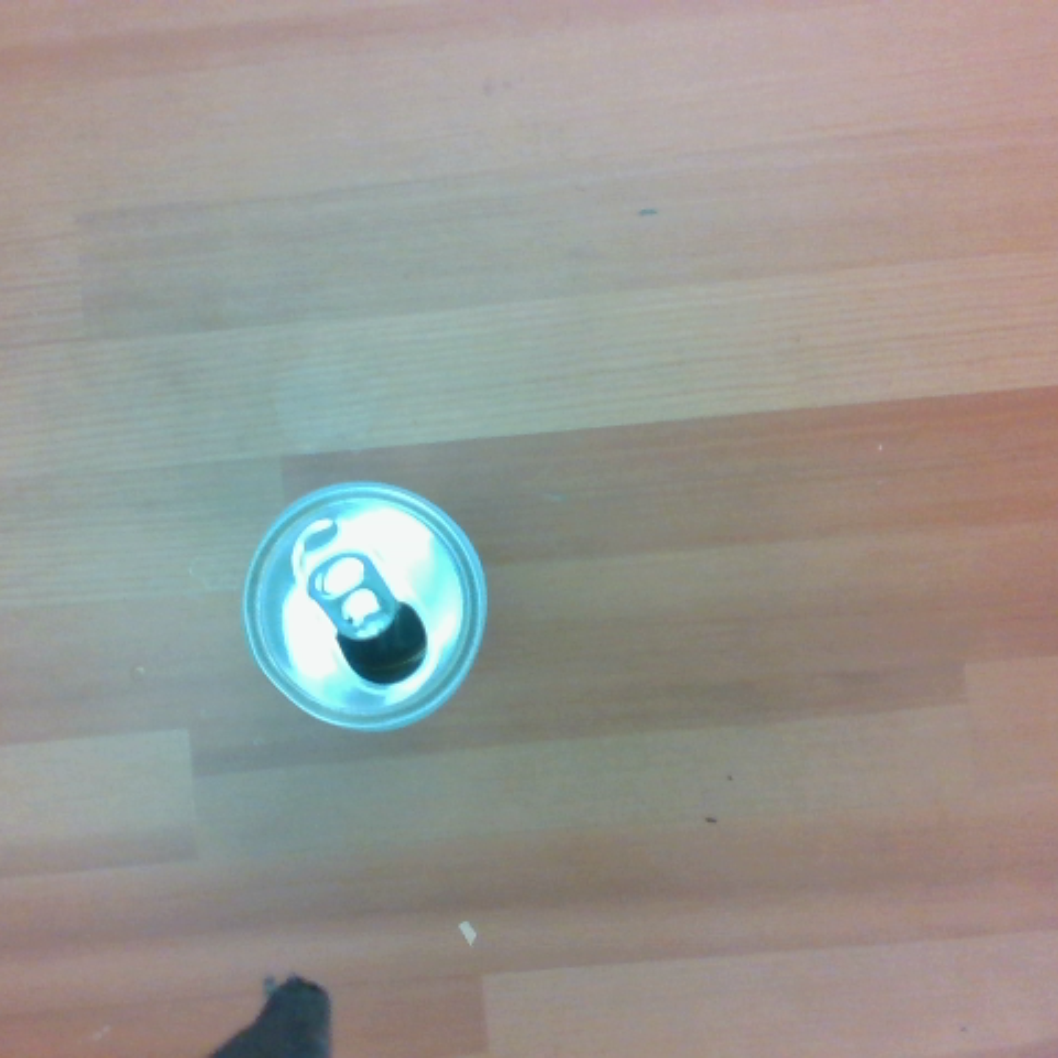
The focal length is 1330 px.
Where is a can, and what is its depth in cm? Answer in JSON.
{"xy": [364, 585], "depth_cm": 29.4}
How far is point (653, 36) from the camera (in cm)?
44.0
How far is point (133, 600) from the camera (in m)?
0.434
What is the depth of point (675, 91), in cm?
43.8
